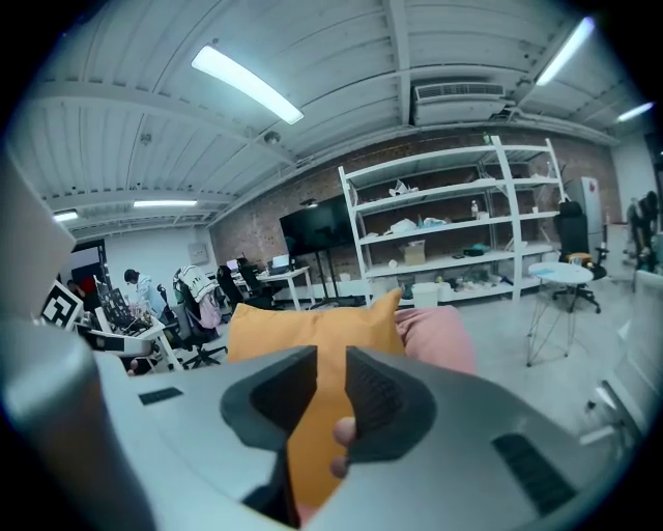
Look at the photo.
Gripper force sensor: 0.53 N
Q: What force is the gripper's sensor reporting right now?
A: It reads 0.53 N.
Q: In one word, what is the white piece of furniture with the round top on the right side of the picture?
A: Table.
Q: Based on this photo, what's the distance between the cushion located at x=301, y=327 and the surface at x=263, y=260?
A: 11.5 feet
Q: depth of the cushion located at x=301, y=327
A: 0.9 feet
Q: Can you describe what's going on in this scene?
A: A gripper with dark jaws is held up close to soft, brightly coloured fabric in a large room that looks like an office or workshop. White shelving stands against a brick wall, with desks and chairs around the room. Bright strip lights hang from the ceiling.
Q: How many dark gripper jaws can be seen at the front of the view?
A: There are two dark gripper jaws.
